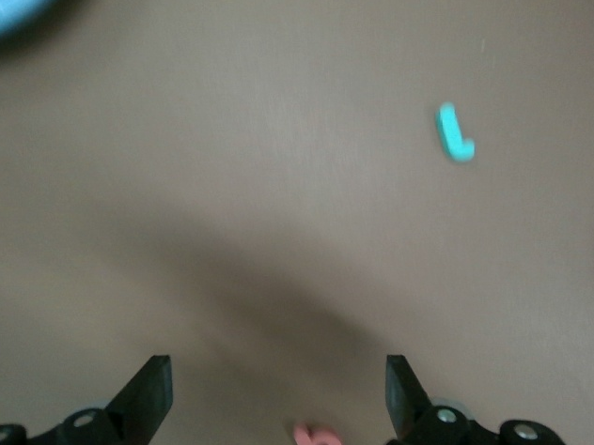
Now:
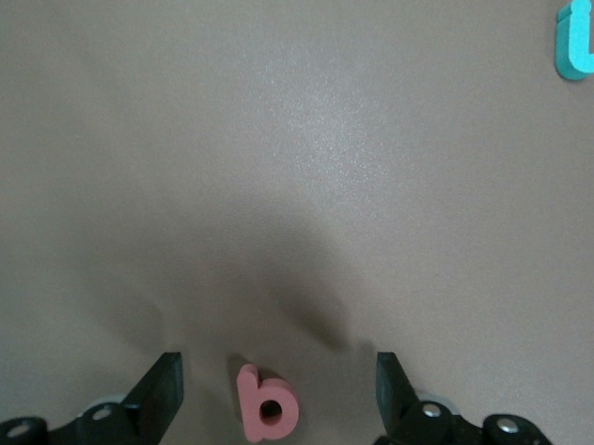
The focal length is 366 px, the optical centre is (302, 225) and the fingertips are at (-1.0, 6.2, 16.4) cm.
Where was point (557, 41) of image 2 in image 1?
[440, 135]
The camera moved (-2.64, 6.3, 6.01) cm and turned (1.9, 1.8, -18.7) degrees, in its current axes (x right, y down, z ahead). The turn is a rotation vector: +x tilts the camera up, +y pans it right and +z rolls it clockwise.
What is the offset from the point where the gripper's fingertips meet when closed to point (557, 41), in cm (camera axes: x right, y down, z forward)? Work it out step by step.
Same point in image 1: (440, 135)
Lens distortion: small
Without the rotation = (440, 135) rotated by (-1.9, -1.8, 18.7) degrees = (446, 195)
Shift in y = 195 − 41 = 154 px
Pixels from centre = 195 − 225 = -30 px
Depth = (focal length × move down − pixels from centre × move ahead) ÷ shift = (366 × 6.3 − (-30) × 6.01) ÷ 154 = (2305.8 − (-180.3)) ÷ 154 = 2486.1 ÷ 154 = 16.1 cm
Right of the camera ≈ 11.3 cm
Down from the camera ≈ -8.2 cm
From the fingertips = (right, down, depth) − fingertips = (11.3, -8.2, 16.1) − (-1.0, 6.2, 16.4) = (12.3, -14.4, -0.3) cm
If I closed now, would that point be between the fingertips? no
